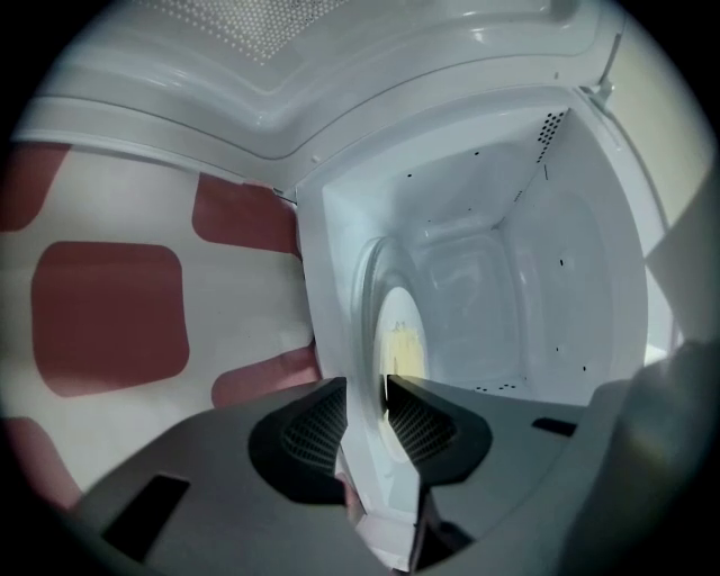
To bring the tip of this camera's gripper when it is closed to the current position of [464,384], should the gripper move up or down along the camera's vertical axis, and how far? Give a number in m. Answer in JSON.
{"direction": "down", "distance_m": 0.121}

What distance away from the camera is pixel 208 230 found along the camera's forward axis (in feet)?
0.26

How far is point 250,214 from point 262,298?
0.06m

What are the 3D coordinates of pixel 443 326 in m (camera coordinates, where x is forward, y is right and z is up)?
(0.309, 0.158, -0.066)

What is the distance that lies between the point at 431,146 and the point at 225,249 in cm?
14.2

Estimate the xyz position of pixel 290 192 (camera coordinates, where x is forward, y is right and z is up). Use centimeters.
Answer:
(11.4, -5.5, 7.7)

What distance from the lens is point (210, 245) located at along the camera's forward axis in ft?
0.26

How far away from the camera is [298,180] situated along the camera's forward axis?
0.10 metres

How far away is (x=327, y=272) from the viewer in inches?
4.22

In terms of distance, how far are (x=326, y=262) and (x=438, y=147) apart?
0.338 ft

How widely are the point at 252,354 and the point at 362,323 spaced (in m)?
0.07

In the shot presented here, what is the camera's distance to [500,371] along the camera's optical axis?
249mm

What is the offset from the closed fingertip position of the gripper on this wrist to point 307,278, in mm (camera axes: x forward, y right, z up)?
(4, -46, 63)

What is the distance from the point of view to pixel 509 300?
0.24 meters

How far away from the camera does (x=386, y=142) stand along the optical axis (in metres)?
0.08

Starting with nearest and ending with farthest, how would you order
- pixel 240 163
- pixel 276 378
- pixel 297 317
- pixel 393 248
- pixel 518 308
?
pixel 240 163, pixel 276 378, pixel 297 317, pixel 393 248, pixel 518 308

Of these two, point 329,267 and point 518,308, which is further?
point 518,308

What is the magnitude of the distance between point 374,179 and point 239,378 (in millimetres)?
159

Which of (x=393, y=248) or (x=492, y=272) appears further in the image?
(x=492, y=272)

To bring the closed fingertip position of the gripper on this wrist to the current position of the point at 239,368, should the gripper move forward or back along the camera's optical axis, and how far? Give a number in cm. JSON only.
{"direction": "back", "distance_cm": 2.7}

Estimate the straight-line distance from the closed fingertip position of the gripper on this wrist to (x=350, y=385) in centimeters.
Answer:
1.9

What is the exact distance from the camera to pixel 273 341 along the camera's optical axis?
0.348 feet

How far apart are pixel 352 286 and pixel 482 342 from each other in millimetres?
293

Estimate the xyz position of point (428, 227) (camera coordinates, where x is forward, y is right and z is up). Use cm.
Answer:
(25.9, 10.8, 10.7)

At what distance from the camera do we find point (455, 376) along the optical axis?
29.3 centimetres

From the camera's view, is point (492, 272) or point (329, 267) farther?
point (492, 272)

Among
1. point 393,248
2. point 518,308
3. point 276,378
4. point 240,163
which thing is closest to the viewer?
point 240,163
